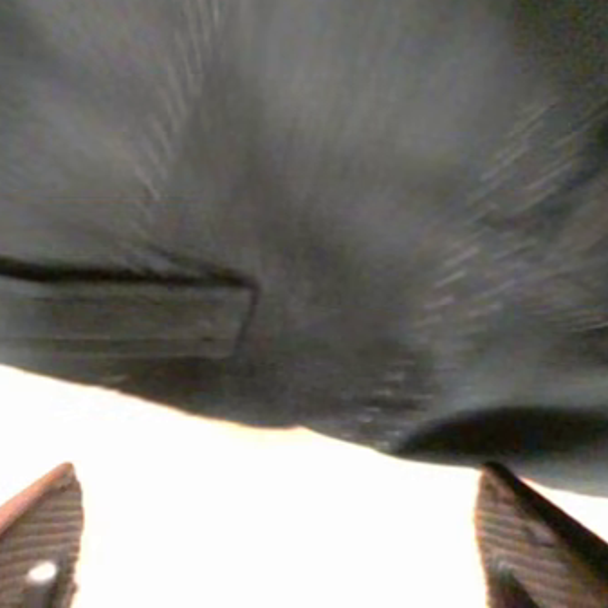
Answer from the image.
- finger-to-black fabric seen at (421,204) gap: 2.1 inches
